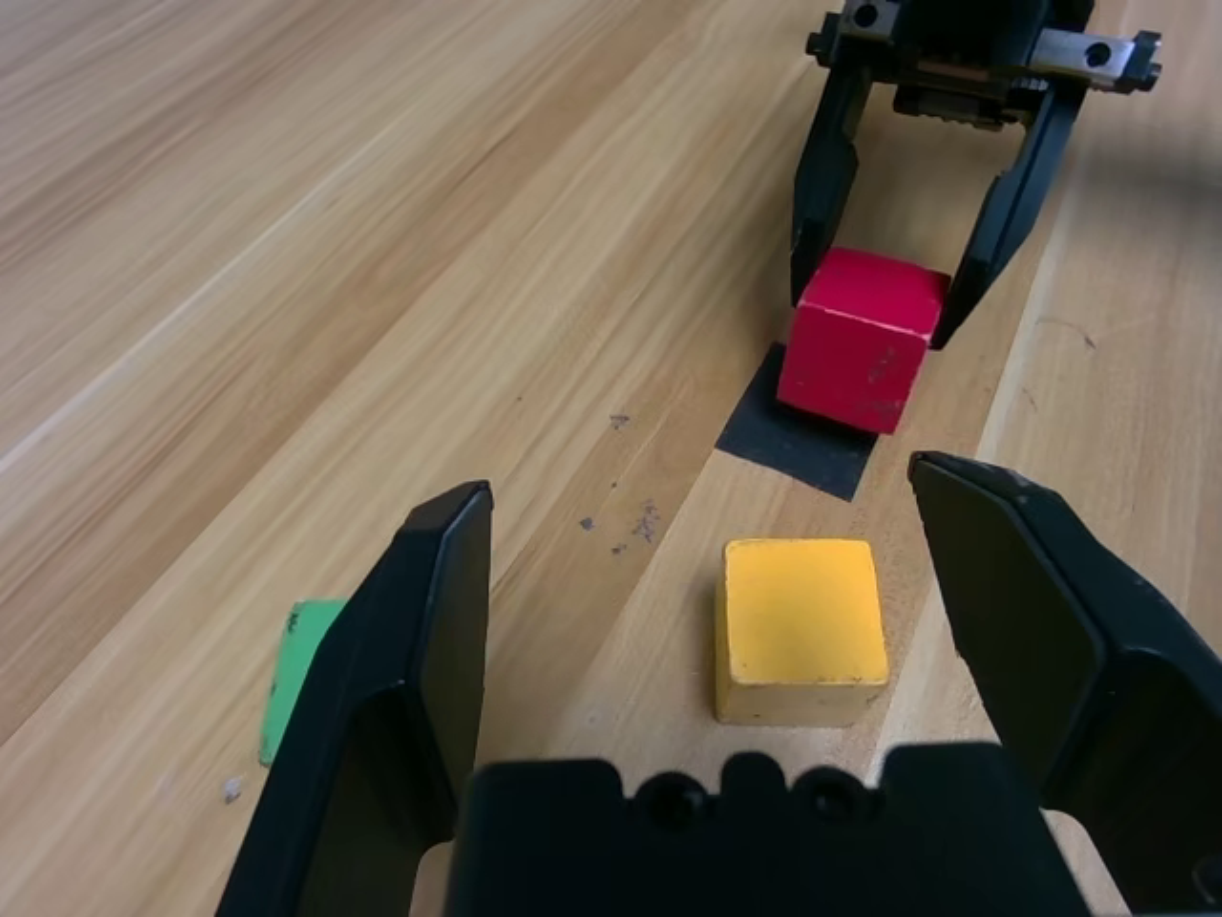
### From the camera's view, does the yellow block at [799, 619] sit to the right or to the left of the green block at [312, 616]?
Right

### Compared with the green block at [312, 616], which side is the red block at [867, 310] on in the image, left or right?
Right

### Is the red block at [867, 310] thinner than 59 mm in width? Return a boolean.
True

### Considering only the image's vertical axis, to reach the green block at [312, 616], which way does the red block at [867, 310] need to move?
Down

### Looking at the frame, which way is the red block at [867, 310] from the yellow block at [799, 619], up or down?
Up

